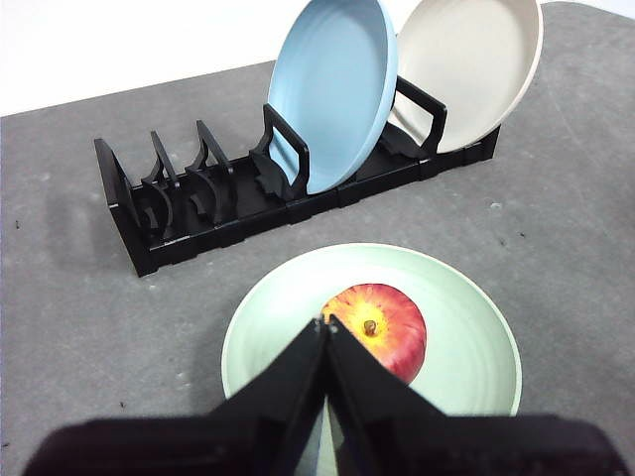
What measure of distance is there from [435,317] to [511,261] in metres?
0.102

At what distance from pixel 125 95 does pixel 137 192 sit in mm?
299

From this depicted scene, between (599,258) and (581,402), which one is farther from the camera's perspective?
(599,258)

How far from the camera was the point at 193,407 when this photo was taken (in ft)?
1.006

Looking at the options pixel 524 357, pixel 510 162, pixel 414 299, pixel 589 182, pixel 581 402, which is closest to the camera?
pixel 581 402

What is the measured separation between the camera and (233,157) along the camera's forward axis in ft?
1.789

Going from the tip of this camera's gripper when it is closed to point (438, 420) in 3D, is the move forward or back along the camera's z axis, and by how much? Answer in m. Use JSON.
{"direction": "back", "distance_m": 0.076}

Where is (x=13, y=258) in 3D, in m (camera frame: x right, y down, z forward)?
(-0.290, 0.018, 0.420)

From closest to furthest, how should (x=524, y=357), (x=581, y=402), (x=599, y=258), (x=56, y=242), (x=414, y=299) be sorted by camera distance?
(x=581, y=402), (x=524, y=357), (x=414, y=299), (x=599, y=258), (x=56, y=242)

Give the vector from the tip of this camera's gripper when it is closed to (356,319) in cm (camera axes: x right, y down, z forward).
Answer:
(2.0, 2.5, 15.6)

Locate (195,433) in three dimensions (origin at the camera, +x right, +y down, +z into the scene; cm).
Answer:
(-1.6, 2.4, 5.5)

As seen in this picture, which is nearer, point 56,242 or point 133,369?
point 133,369

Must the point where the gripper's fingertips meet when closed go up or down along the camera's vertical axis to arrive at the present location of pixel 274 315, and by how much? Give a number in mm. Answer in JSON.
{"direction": "down", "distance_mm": 34}

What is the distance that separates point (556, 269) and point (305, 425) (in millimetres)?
363

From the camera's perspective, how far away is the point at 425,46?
0.538 meters

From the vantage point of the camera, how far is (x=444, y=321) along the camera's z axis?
0.348 metres

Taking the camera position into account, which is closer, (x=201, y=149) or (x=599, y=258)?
(x=599, y=258)

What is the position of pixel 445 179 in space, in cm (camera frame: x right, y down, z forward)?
(13.3, -6.5, 49.6)

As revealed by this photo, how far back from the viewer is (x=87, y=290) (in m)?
0.388

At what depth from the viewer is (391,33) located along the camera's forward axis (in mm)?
368

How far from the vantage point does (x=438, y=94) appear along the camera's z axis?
0.518 meters

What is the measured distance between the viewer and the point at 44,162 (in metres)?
0.546

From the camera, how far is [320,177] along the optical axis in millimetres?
441

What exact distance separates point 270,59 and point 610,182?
548 mm

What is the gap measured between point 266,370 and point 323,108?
408 mm

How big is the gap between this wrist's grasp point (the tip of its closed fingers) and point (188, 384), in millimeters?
224

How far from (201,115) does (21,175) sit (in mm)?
229
